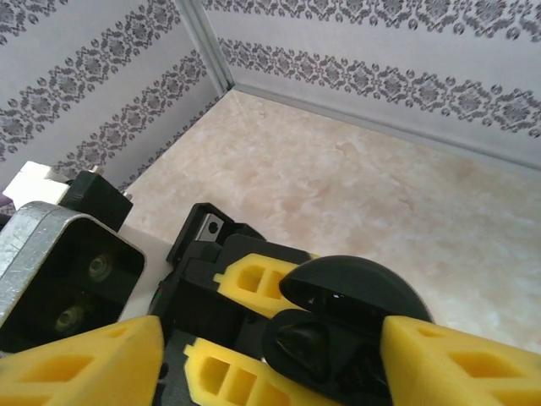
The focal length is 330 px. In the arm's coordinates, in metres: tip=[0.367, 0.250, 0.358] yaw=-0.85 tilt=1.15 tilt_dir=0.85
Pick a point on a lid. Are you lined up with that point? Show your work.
Lid: pixel (350, 289)
Where the gripper would land, going straight down: (282, 342)
Offset right in the picture ~ 0.024 m
Offset up in the picture ~ 0.009 m
Picture right, in the arm's axes = (cos(yaw), sin(yaw)) = (cos(-0.85), sin(-0.85)) = (0.660, -0.751)
Picture up, in the arm's axes = (-sin(yaw), cos(yaw)) = (0.751, 0.660)
Move = offset right * picture right + offset up * picture up = 0.024 * (0.660, -0.751) + 0.009 * (0.751, 0.660) = (0.023, -0.012) m
Goal = tip + move = (0.367, 0.250) + (0.023, -0.012) = (0.390, 0.238) m
Length of the move = sqrt(0.023**2 + (-0.012)**2) = 0.026 m
Lined up (within 0.02 m)? 0.026 >= 0.02, so no
